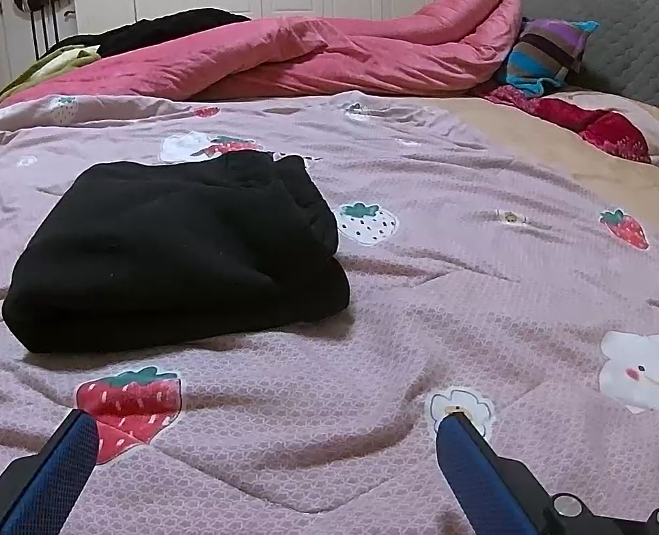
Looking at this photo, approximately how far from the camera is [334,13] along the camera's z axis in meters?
2.426

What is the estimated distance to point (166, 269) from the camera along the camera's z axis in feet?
0.679

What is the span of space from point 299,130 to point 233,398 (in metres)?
0.515

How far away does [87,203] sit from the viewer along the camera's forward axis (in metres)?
0.245

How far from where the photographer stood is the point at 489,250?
0.327 meters

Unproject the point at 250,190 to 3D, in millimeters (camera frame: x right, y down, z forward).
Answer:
(-45, -46, 240)

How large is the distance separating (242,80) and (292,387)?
942mm

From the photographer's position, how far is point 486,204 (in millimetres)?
401

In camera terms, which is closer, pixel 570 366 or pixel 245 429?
pixel 245 429

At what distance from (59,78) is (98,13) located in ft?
5.830

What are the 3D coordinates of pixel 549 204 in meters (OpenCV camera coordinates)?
(0.242, -0.071, 0.409)

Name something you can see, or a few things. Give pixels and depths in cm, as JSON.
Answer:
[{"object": "printed strawberry", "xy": [132, 401], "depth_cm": 16.8}, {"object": "rumpled pink duvet", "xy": [326, 50], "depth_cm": 104.2}, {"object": "black folded garment", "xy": [176, 254], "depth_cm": 21.1}]

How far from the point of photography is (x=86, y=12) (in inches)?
78.36

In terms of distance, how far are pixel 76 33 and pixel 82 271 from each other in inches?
132.14

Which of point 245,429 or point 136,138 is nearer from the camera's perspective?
point 245,429

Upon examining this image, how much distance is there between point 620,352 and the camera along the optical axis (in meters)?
0.204

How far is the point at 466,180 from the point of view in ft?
1.448

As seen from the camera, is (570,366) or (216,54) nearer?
(570,366)
